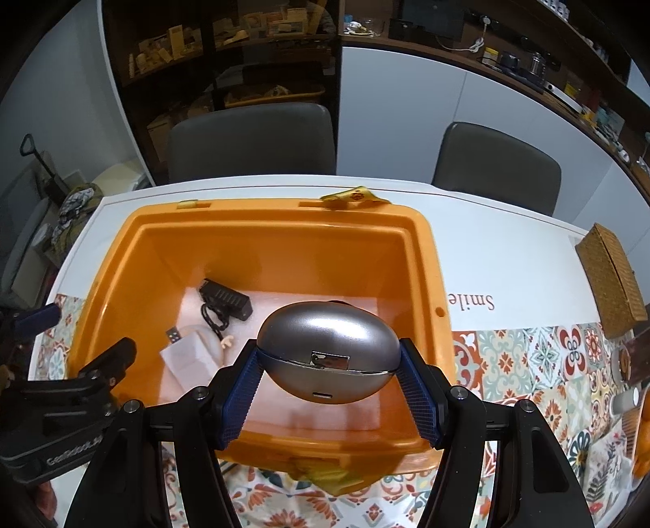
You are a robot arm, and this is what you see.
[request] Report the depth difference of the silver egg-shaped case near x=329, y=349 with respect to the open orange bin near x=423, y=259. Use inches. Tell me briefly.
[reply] -2.9 inches.
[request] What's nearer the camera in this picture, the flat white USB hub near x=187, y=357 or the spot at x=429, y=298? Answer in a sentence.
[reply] The spot at x=429, y=298 is closer to the camera.
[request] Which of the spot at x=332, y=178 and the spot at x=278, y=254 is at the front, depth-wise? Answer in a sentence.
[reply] That's the spot at x=278, y=254.
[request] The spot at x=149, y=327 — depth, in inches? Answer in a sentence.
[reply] The spot at x=149, y=327 sits about 8.8 inches away.
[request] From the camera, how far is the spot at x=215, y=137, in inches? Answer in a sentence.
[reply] The depth is 16.9 inches.
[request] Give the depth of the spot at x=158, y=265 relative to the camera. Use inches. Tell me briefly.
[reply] Looks like 9.4 inches.
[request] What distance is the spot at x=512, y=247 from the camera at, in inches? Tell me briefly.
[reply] Depth: 14.8 inches.
